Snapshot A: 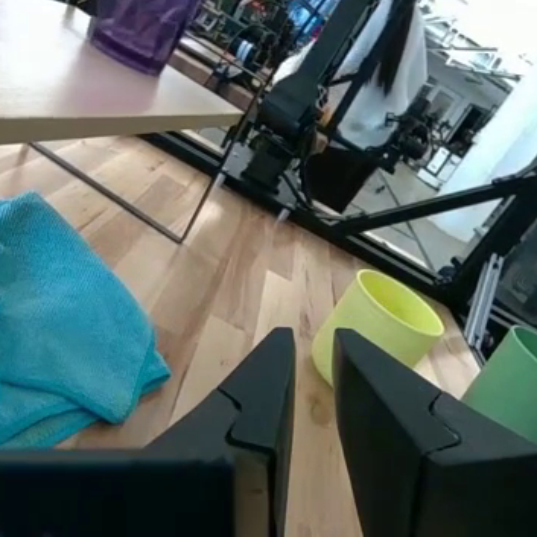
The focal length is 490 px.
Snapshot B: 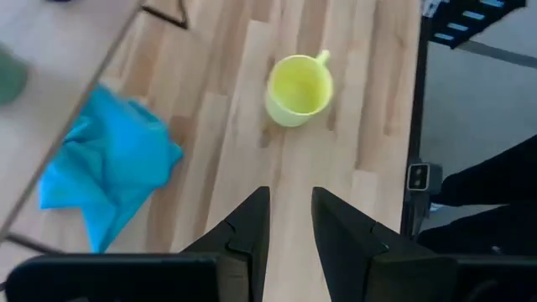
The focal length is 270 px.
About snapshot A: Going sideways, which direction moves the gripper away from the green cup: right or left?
Left.
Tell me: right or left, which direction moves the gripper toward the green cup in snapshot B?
Left.
